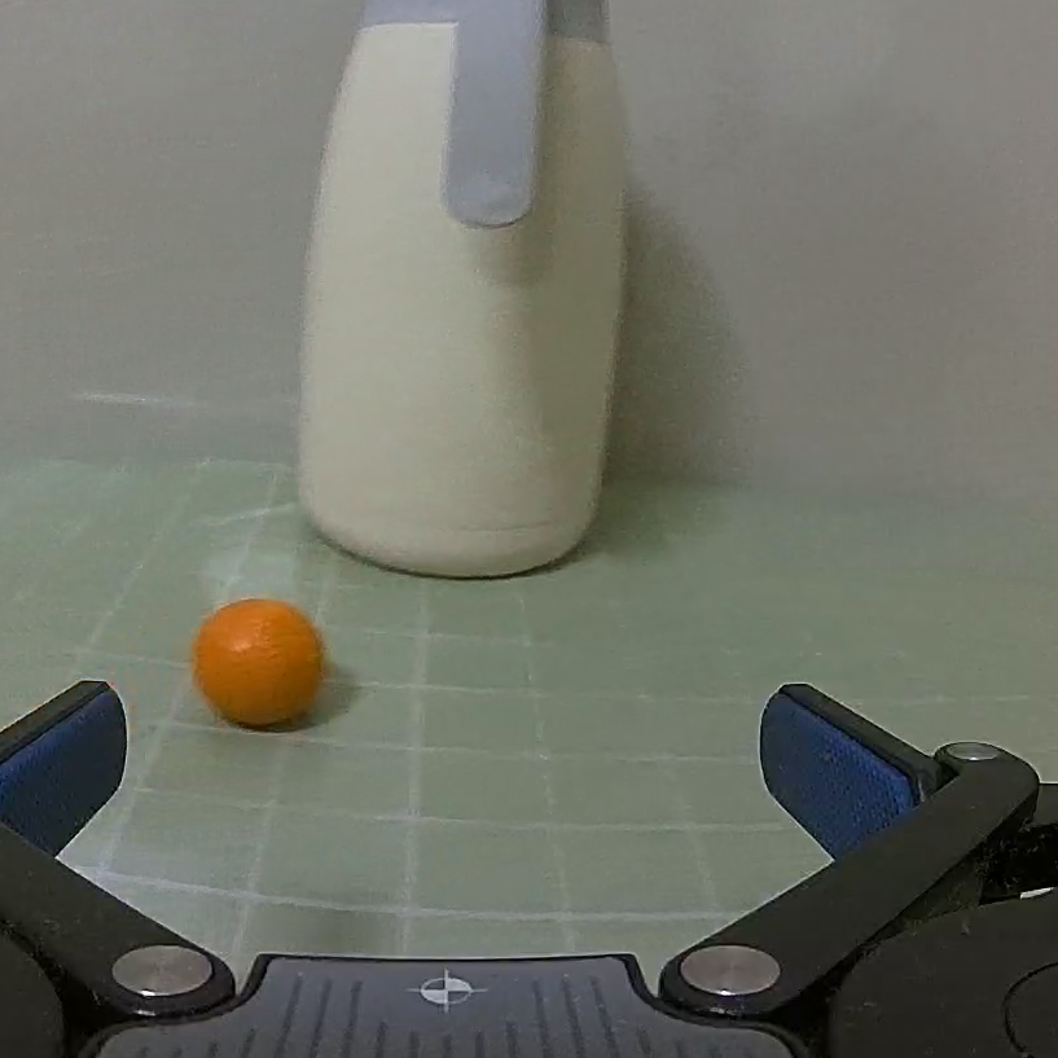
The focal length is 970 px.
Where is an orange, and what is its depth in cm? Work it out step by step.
Location: (257, 659)
Edge pixels: (192, 663), (323, 663)
Apparent size = 323 − 192 = 131 px
Physical size ≈ 3.6 cm
Distance from the camera = focal length × physical size / apparent size = 970 × 3.6 / 131 = 26.7 cm
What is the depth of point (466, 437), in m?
0.347
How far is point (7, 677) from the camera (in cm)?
27.0
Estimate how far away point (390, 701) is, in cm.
28.4
